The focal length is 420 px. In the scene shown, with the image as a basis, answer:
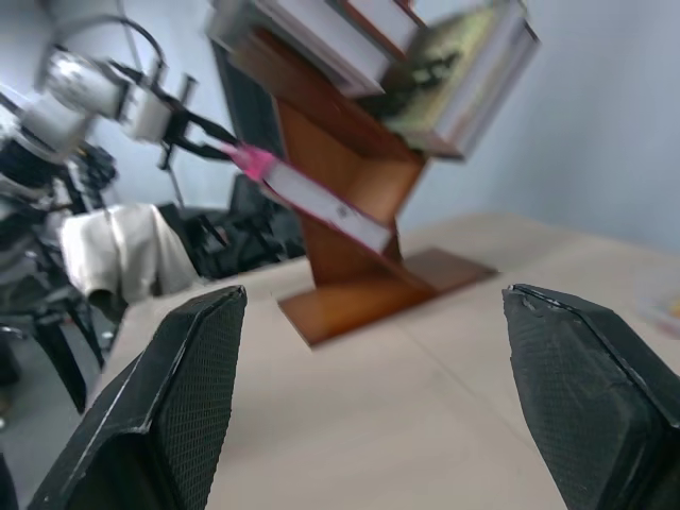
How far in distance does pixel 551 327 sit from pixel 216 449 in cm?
6.7

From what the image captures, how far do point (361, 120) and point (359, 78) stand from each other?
87 millimetres

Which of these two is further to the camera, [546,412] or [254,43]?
[254,43]

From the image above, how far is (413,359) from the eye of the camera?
17.70 inches

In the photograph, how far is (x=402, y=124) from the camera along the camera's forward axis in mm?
484

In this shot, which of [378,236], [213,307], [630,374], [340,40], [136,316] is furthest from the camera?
[136,316]

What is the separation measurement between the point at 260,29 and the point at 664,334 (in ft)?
1.622

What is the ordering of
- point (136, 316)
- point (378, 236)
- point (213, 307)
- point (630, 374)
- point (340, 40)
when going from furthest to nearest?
1. point (136, 316)
2. point (378, 236)
3. point (340, 40)
4. point (213, 307)
5. point (630, 374)

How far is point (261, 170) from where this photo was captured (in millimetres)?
433

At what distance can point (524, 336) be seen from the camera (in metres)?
0.090

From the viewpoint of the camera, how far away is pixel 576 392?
0.070m

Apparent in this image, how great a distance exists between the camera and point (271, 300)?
67.2 centimetres

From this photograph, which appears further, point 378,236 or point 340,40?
point 378,236

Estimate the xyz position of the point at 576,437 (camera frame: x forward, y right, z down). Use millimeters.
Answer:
(70, 41, 31)

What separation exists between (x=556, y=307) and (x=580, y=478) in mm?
29

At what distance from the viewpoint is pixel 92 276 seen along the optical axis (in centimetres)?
136.4

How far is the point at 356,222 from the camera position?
50.4 centimetres

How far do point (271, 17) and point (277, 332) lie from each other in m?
0.375

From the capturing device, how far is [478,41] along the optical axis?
0.424m

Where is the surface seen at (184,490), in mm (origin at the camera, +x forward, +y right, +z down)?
(65, -24, 37)

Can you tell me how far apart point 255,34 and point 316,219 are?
0.202 m

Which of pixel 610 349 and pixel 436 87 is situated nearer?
pixel 610 349

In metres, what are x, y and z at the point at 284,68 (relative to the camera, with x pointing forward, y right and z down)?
(0.462, -0.057, -0.208)
